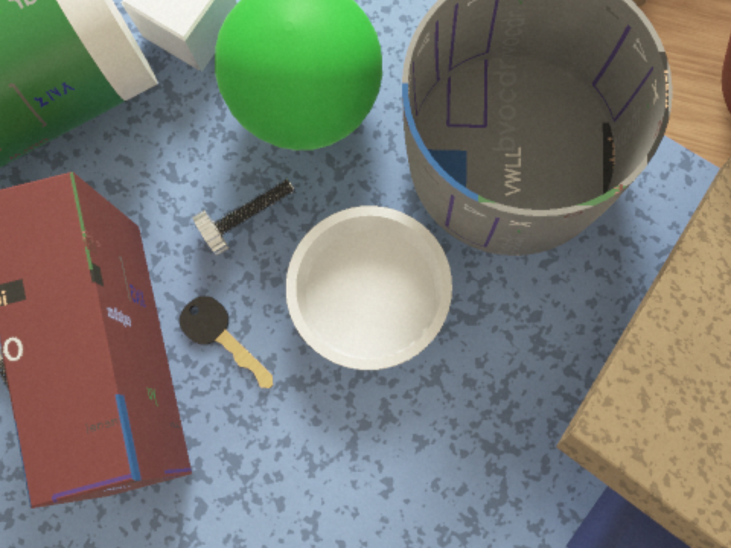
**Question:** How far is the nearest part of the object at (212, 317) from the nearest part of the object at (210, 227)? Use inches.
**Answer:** approx. 0.7 in

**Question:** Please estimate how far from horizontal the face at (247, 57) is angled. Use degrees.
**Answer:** approx. 34°

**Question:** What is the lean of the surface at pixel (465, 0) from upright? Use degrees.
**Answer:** approx. 0°

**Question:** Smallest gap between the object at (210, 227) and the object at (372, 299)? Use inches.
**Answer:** approx. 0.8 in

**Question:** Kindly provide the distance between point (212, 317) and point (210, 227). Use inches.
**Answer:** approx. 1.5 in

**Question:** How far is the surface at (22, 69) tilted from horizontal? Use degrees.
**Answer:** approx. 40°

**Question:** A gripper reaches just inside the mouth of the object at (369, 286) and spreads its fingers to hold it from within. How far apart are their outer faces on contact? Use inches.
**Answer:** approx. 2.3 in

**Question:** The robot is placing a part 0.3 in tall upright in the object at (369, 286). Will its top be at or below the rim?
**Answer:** yep

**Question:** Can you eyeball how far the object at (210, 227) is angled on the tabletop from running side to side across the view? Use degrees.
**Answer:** approx. 32°

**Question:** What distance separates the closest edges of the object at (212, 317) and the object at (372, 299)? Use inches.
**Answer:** approx. 0.8 in

